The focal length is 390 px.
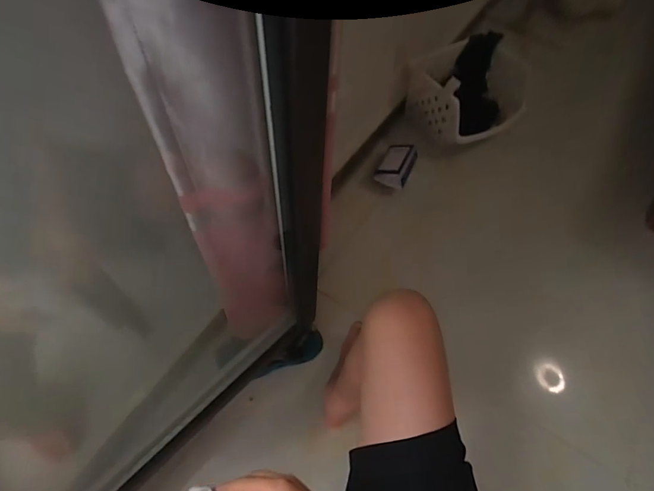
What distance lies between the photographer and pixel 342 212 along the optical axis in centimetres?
103.8

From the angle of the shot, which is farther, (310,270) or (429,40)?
(429,40)

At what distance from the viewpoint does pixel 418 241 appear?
105.5 cm

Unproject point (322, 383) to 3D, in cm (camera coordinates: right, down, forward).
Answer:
(-0.9, 30.9, 86.5)

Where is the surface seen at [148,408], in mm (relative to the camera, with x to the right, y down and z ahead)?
(-336, 308, 738)

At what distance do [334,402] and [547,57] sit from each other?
126.8 centimetres

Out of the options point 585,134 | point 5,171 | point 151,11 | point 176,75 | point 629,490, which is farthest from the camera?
point 585,134

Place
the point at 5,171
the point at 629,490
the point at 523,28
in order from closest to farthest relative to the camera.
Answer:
the point at 5,171 < the point at 629,490 < the point at 523,28

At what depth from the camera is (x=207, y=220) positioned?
47.5 centimetres

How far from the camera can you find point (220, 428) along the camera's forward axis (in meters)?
0.817

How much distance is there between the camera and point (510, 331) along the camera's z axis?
117.8 cm

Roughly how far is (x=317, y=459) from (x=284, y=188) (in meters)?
0.637

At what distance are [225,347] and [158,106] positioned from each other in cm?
61.8

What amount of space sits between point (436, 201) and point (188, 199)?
793 millimetres

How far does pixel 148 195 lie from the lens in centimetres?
72.8

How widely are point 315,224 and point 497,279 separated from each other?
0.932m

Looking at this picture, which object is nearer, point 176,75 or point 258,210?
point 176,75

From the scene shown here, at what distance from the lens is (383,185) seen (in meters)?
1.082

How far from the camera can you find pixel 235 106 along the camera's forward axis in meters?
0.366

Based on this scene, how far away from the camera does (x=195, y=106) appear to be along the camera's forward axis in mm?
348

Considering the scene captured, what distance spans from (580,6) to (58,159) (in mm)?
1696

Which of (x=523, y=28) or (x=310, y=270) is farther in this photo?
(x=523, y=28)

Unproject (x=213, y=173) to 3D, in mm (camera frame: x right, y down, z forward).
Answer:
(-122, -78, 419)
